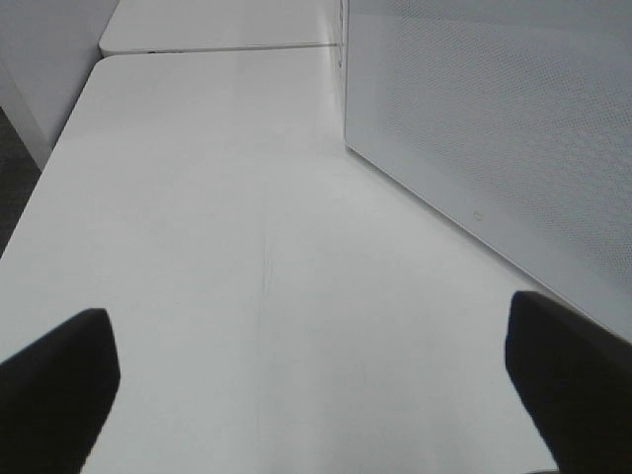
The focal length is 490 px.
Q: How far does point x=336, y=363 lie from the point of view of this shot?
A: Roughly 385 millimeters from the viewpoint.
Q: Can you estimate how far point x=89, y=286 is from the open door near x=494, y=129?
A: The distance is about 373 millimeters.
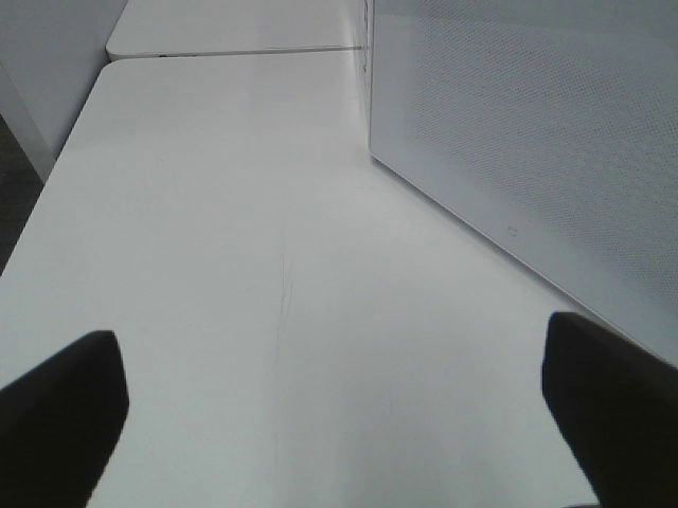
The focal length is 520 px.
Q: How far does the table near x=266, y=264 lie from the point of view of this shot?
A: Roughly 469 millimeters from the viewpoint.
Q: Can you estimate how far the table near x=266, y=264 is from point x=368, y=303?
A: The distance is about 100 millimeters.
